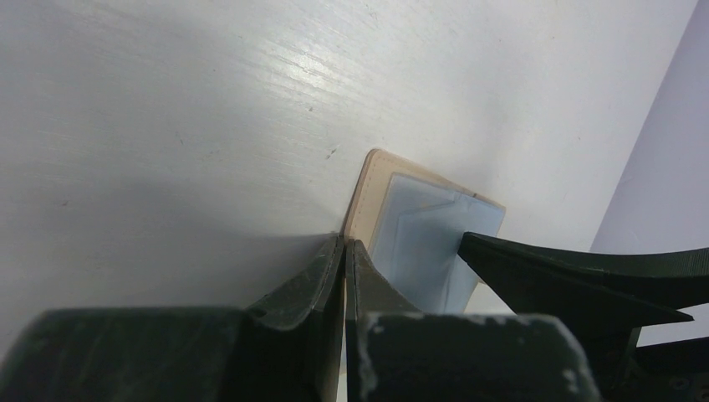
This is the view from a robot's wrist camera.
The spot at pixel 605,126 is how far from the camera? About 16.4 inches.
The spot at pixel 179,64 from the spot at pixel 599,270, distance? About 7.4 inches.
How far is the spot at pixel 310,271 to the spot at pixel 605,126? About 17.6 inches.
